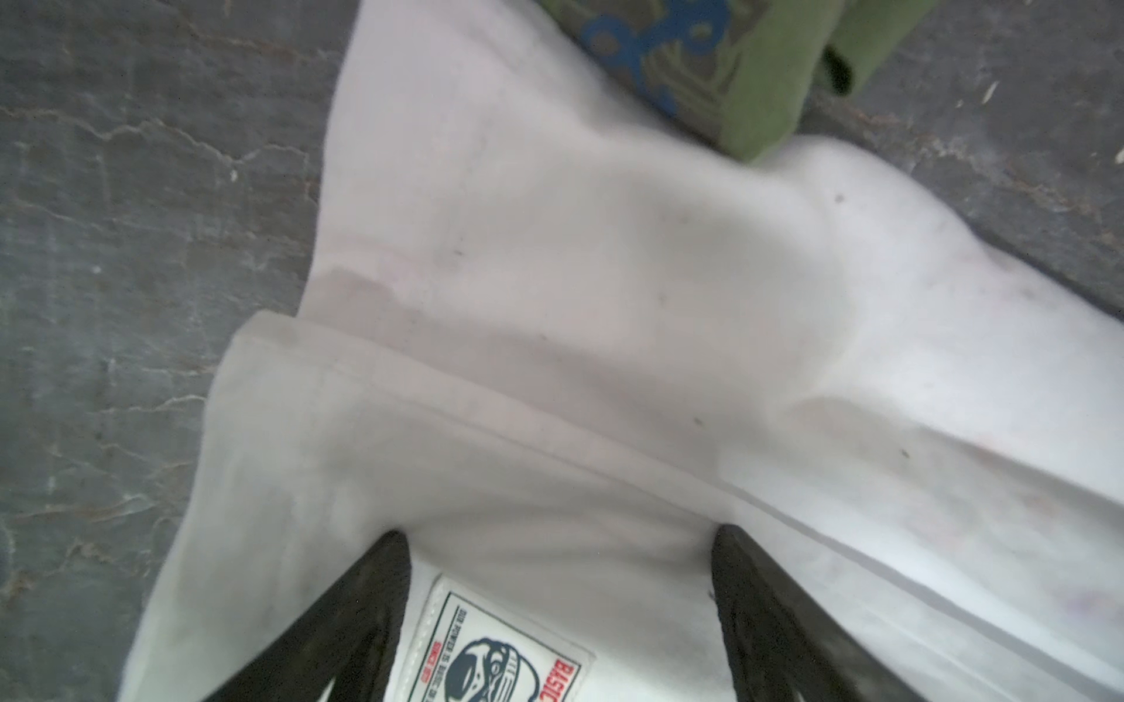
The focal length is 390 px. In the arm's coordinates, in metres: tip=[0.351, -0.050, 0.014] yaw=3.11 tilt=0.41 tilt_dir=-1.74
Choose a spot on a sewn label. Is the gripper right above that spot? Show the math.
Sewn label: pixel (492, 650)
Spot straight below the gripper: (556, 562)
Offset right in the picture ≈ -0.016 m
Offset up in the picture ≈ -0.023 m
Picture right, in the arm's axes = (cos(yaw), sin(yaw)) = (cos(3.11), sin(3.11)) = (-1.000, 0.032)
Picture up, in the arm's axes = (-sin(yaw), cos(yaw)) = (-0.032, -1.000)
Move = offset right · picture right + offset up · picture up = -0.016 · (-1.000, 0.032) + (-0.023) · (-0.032, -1.000) = (0.017, 0.022) m
Goal = tip + move = (0.351, -0.050) + (0.017, 0.022) = (0.368, -0.028) m
Length of the move = √(0.017² + 0.022²) = 0.028 m
Lined up (within 0.02 m)? 0.028 ≥ 0.02, so no
